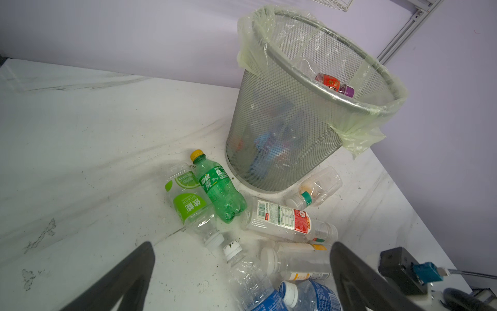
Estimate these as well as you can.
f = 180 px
Q1. Which way across the photo must the white cap at (x=232, y=248) be dragged so that it reaches the blue label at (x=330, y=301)? Answer right or left. Format: JSON
A1. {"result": "right"}

Q2. Up or down: which image direction moves the gripper toward the blue label? Format: JSON
A2. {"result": "down"}

Q3. Which sideways direction is toward the white-capped bottle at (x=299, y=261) for the gripper, left or right? Format: JSON
A3. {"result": "right"}

Q4. Hey, if I want the gripper to keep clear of the white-capped bottle, should it head down or up in the picture? Format: JSON
A4. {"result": "up"}

Q5. With respect to the picture, does the white cap at (x=232, y=248) head down or up to reach the blue label? Format: JSON
A5. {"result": "down"}

